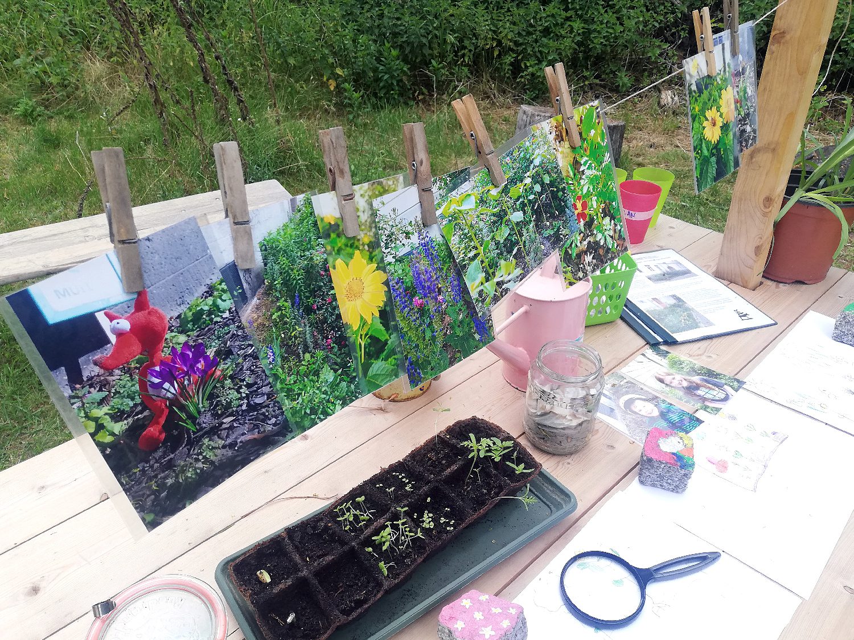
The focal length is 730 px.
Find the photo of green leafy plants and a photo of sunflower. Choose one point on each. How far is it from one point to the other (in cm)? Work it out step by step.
Photo of green leafy plants: pixel (302, 323), depth ≈ 48.0 cm
Photo of sunflower: pixel (712, 115), depth ≈ 74.3 cm
Gap across the image ≈ 42.5 cm
Depth gap = 74.3 - 48.0 = 26.3 cm
Straight-line distance = sqrt(gap across the image^2 + depth gap^2) = sqrt(42.5^2 + 26.3^2) = 50.0 cm
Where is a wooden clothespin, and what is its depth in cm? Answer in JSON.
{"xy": [119, 215], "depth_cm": 40.2}
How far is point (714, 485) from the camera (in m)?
0.593
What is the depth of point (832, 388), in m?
0.699
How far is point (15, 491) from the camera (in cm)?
59.6
